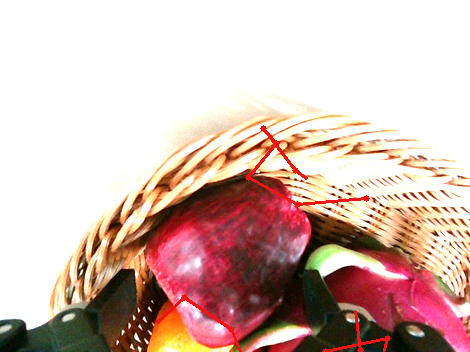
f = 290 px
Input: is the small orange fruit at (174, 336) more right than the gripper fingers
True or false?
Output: false
